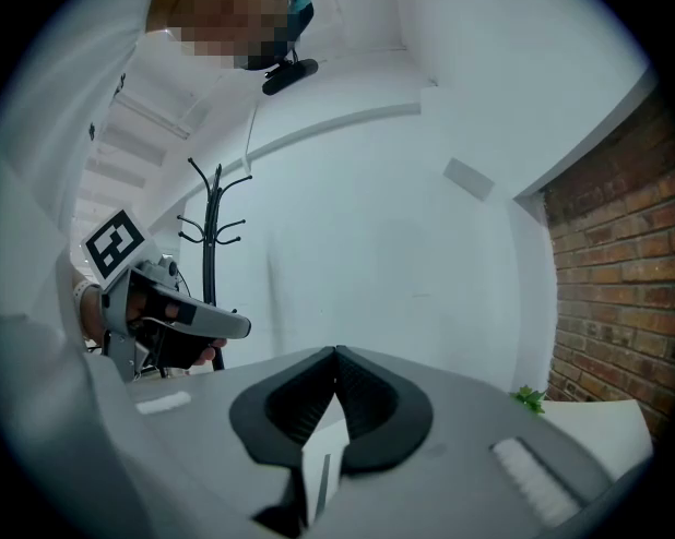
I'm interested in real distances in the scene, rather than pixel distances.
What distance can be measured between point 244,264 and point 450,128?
59.28 inches

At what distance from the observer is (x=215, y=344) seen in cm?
15.5

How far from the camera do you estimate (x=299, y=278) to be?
2.840 ft

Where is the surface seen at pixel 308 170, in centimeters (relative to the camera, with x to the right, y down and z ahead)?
(-17.3, -59.3, 89.6)

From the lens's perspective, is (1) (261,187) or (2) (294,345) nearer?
(2) (294,345)

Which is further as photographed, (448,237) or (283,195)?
(283,195)

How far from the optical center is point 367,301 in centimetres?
75.3

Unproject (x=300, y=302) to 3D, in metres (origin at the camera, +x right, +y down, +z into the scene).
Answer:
(-0.192, 0.176, 0.855)

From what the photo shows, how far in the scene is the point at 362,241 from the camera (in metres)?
0.78

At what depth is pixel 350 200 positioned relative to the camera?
0.81m

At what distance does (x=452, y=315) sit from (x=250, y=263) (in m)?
1.14

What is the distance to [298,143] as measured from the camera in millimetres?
939

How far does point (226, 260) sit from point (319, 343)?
864 millimetres

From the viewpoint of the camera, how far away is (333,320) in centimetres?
79.5

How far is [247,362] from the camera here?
0.95 meters

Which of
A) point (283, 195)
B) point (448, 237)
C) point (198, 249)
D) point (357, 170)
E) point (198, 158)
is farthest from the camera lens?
point (198, 158)

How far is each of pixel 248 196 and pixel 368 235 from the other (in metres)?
0.89

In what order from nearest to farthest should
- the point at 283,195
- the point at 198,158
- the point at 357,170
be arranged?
the point at 357,170 < the point at 283,195 < the point at 198,158

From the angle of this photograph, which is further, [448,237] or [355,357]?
[448,237]

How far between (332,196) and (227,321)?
2.705ft

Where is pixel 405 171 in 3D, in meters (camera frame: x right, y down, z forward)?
(0.347, -0.493, 0.730)

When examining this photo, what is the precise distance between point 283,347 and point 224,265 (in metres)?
0.72

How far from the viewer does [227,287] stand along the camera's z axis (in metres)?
1.04
